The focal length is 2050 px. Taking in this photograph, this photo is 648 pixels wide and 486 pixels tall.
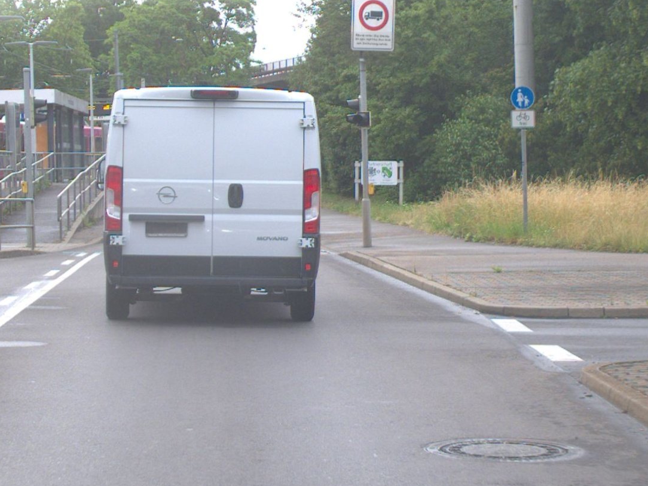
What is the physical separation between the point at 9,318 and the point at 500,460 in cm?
870

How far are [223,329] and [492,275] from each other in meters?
7.08

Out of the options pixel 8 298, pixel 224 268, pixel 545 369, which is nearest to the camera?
pixel 545 369

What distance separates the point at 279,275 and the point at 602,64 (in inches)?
1230

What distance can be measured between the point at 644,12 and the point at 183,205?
32.2 meters

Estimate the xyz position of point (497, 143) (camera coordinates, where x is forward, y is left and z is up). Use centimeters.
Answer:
(5356, -452, 257)

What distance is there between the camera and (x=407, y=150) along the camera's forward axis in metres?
58.0

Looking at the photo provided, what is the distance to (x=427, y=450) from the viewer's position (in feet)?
34.8

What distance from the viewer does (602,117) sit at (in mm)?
49351

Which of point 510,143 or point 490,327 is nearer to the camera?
point 490,327

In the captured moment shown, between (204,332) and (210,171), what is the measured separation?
1.75 meters

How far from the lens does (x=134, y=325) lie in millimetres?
17826

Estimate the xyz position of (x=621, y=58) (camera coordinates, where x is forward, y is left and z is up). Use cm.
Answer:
(4856, -703, 433)

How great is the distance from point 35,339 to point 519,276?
9.49 meters

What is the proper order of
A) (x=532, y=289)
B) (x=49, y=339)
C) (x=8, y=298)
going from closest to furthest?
(x=49, y=339) < (x=8, y=298) < (x=532, y=289)

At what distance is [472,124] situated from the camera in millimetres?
54680

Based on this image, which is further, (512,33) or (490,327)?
(512,33)

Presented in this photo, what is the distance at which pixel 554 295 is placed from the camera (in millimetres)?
21097

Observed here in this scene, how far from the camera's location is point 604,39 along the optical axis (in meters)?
53.6

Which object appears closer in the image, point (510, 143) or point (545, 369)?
point (545, 369)

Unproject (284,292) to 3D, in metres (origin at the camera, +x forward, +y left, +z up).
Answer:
(19.21, 0.37, -0.46)

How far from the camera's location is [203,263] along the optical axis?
1834cm

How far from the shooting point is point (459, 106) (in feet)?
192
